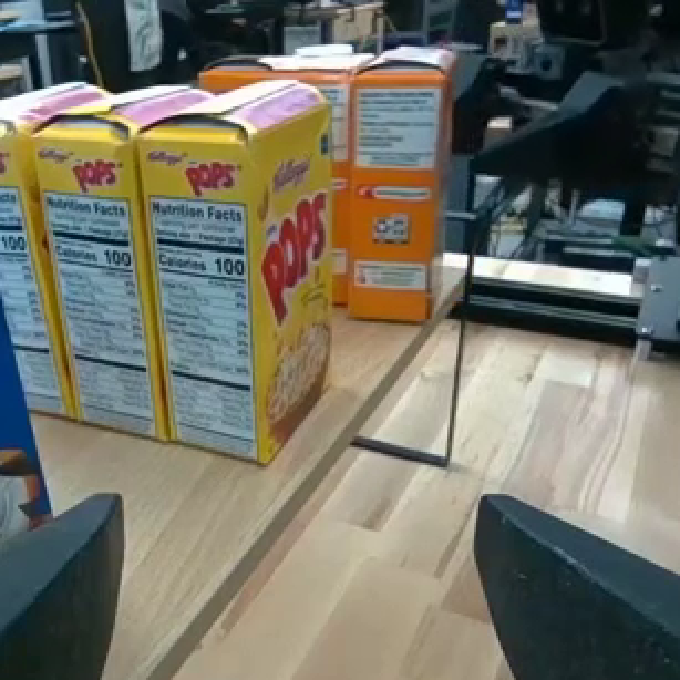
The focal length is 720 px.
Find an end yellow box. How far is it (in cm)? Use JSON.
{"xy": [235, 165], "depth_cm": 22.0}
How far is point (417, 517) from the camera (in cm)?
46.9
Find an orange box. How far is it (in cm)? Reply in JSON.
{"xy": [404, 78], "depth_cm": 31.9}
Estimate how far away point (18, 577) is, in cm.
7.6
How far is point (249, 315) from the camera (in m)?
0.243
